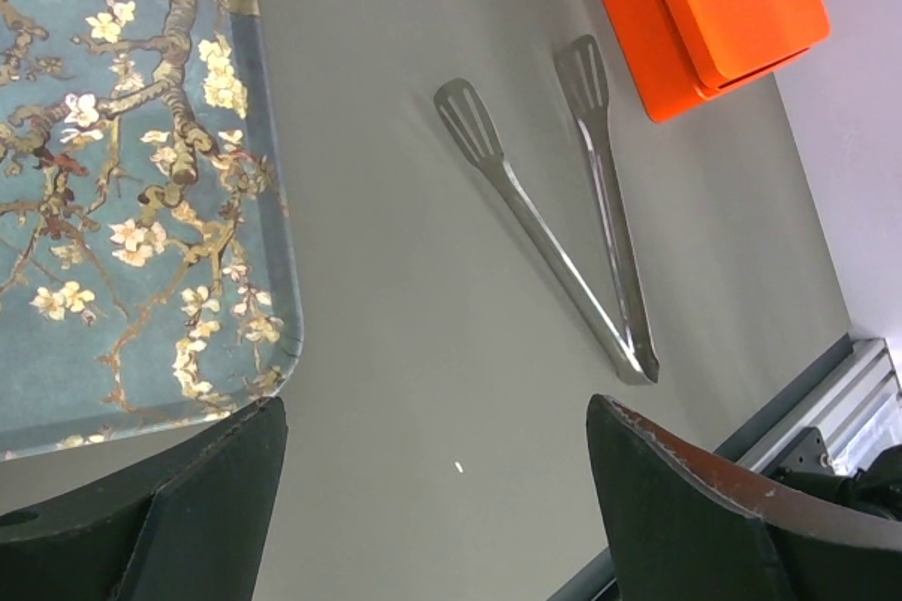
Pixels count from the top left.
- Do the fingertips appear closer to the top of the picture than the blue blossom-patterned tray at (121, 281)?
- No.
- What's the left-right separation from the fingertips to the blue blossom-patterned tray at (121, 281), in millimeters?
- It's 154 mm left.
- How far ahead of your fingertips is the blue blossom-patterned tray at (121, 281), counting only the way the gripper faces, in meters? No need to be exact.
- I'd say 0.12 m.
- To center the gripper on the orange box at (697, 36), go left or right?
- Right.
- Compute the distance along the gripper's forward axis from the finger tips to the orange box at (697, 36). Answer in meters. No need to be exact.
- The orange box at (697, 36): 0.39 m.
